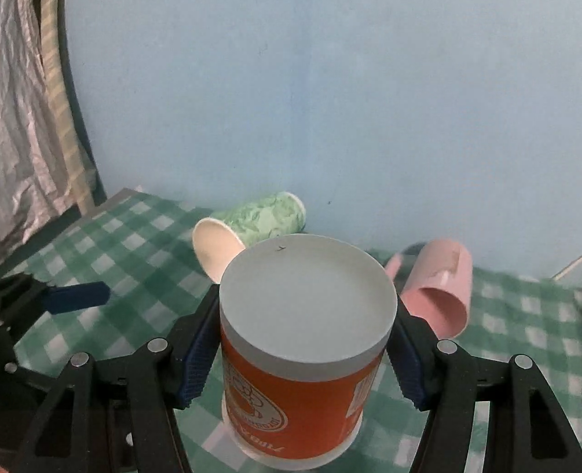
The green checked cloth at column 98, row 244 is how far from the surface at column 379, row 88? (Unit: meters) 0.390
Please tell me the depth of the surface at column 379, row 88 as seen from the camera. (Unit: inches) 9.0
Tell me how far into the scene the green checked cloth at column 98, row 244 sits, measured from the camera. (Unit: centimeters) 32.2
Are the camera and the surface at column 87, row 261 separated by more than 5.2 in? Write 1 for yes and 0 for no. 1
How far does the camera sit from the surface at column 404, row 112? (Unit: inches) 9.2
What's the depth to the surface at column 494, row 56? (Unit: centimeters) 16.3
